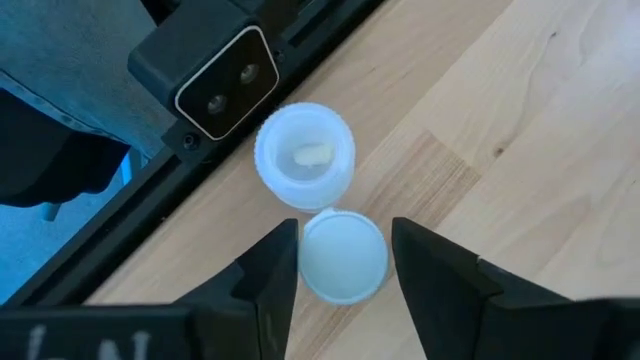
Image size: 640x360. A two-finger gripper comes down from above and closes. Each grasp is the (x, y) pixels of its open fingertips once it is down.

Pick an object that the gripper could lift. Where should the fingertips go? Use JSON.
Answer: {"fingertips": [[251, 199], [374, 143]]}

